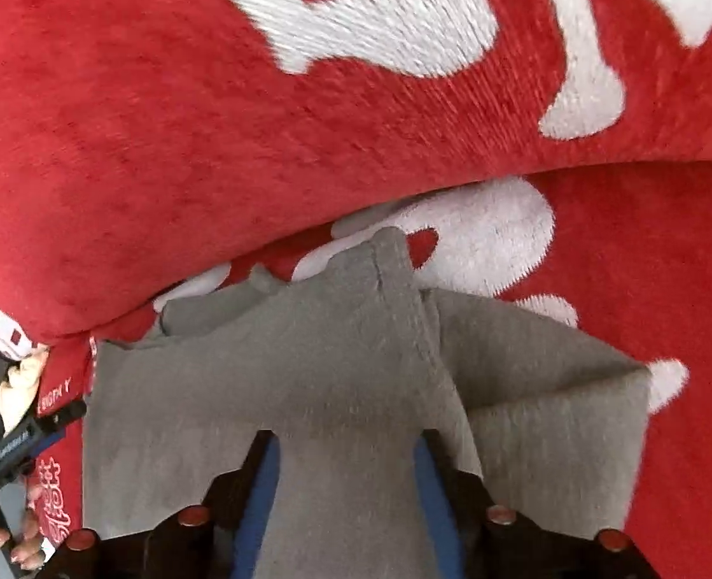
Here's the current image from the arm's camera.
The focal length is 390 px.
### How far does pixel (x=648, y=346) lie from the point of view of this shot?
The distance from the camera to pixel (x=648, y=346) is 12.4 centimetres.

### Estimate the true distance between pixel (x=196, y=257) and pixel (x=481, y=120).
The 3D distance between pixel (x=196, y=257) and pixel (x=481, y=120) comes to 18.4 centimetres.

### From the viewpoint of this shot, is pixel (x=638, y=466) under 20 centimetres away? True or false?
true

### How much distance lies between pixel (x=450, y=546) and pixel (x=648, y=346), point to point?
The vector from pixel (x=450, y=546) to pixel (x=648, y=346) has a length of 11.4 centimetres.

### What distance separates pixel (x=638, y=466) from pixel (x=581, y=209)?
Measured in 3D, the distance from pixel (x=638, y=466) to pixel (x=581, y=209) is 11.2 centimetres.

